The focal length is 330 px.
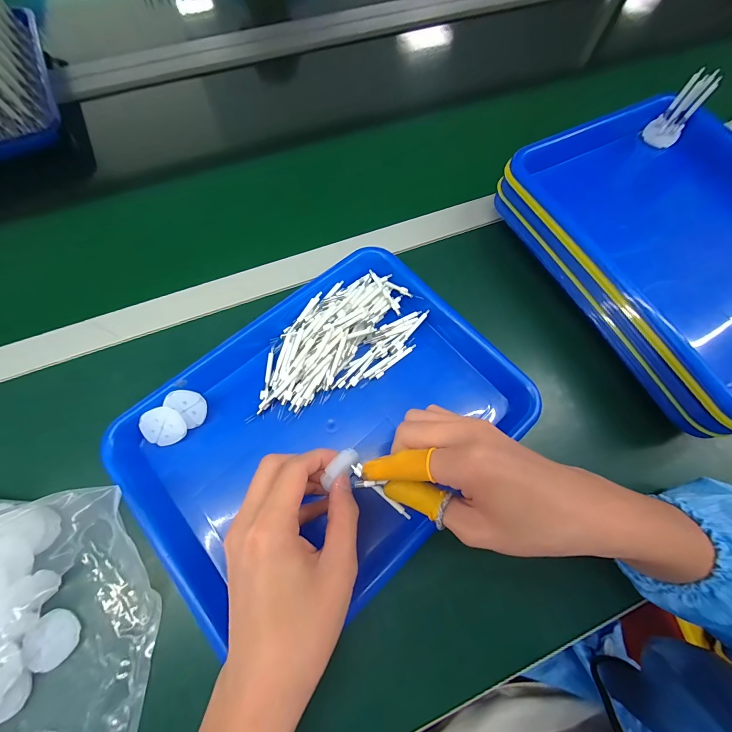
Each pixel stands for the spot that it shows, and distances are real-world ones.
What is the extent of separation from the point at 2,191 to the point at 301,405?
62.2cm

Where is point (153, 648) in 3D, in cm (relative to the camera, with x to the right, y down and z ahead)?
(-16.4, 21.8, 25.6)

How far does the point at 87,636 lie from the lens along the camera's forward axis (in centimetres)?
25.6

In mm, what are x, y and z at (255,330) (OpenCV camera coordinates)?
(-110, -35, 330)

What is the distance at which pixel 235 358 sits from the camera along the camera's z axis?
324 mm

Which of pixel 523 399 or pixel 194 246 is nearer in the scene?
pixel 523 399

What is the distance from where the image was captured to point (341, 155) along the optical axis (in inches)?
28.37

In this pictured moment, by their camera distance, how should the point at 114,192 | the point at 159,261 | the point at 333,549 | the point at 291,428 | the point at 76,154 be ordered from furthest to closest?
the point at 159,261
the point at 114,192
the point at 76,154
the point at 291,428
the point at 333,549

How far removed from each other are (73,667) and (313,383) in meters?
0.278

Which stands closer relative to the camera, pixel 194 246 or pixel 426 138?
pixel 426 138

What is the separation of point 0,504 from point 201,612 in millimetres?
200

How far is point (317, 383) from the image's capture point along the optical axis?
317mm

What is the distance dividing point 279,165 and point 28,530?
29.24 inches

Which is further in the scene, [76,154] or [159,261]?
[159,261]

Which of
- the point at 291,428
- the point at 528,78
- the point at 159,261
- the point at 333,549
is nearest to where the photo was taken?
the point at 333,549

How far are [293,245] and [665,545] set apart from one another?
0.835 meters

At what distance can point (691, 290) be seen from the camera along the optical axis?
1.382 feet

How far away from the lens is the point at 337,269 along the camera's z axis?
0.347m

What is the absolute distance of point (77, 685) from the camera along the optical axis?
9.72 inches

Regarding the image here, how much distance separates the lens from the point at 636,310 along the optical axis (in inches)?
11.47

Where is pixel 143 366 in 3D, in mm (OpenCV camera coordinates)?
(-241, 1, 359)

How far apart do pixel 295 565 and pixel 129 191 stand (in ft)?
2.557

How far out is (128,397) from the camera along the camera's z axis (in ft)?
1.146
